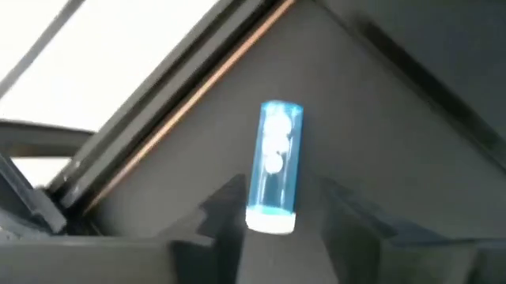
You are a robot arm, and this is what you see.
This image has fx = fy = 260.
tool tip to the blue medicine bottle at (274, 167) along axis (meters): 0.02
